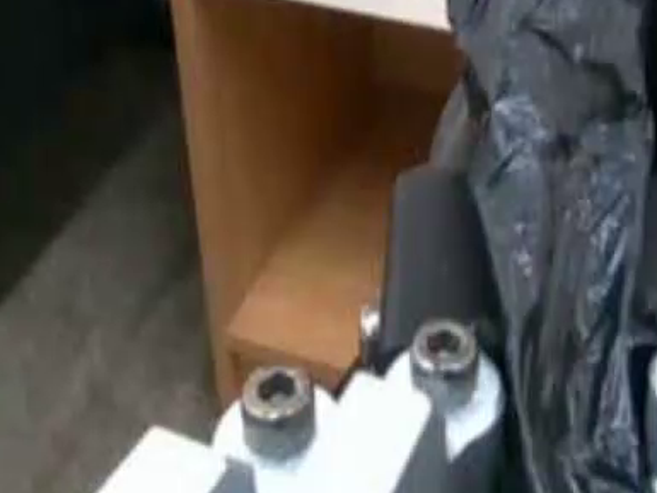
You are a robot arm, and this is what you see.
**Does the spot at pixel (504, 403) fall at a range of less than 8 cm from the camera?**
No

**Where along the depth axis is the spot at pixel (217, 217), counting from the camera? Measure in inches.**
Approx. 22.8 in

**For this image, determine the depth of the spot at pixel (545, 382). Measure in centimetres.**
Approx. 9.4 cm

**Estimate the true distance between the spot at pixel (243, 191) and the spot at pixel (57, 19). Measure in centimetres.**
Approx. 14.8 cm

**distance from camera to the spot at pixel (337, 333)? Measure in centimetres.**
Approx. 61.4 cm

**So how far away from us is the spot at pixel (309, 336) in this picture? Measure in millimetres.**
Approx. 617 mm

